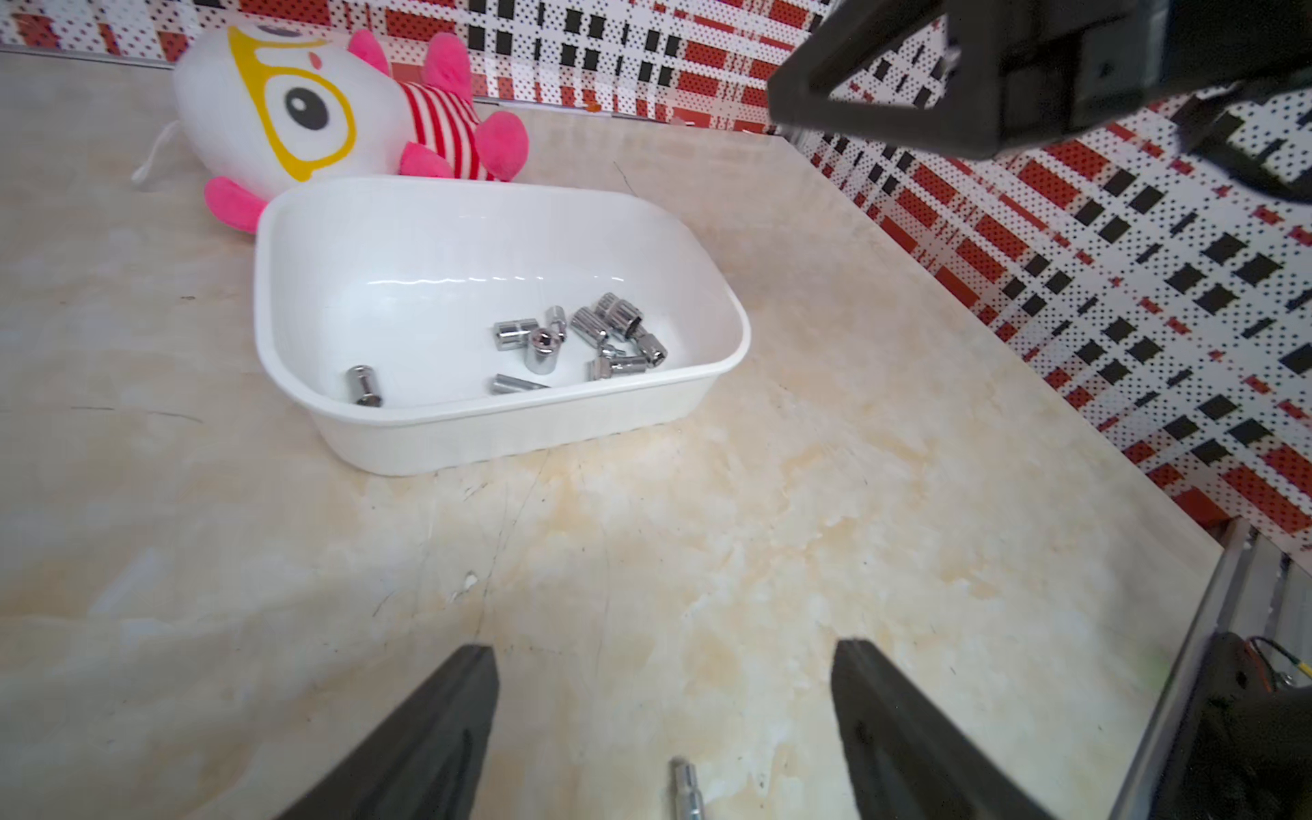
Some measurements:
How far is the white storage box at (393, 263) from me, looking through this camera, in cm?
I'd estimate 29.0 cm.
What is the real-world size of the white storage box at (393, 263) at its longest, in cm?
It's about 24.4 cm long.
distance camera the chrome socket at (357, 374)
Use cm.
It's roughly 24.2 cm from the lens.
